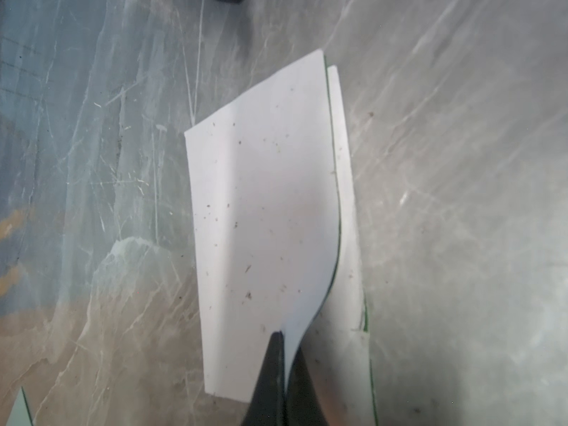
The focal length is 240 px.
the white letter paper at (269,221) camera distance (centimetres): 10
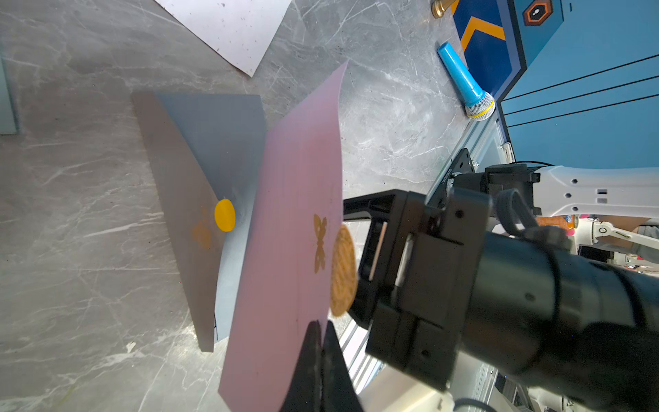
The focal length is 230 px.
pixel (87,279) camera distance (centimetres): 17
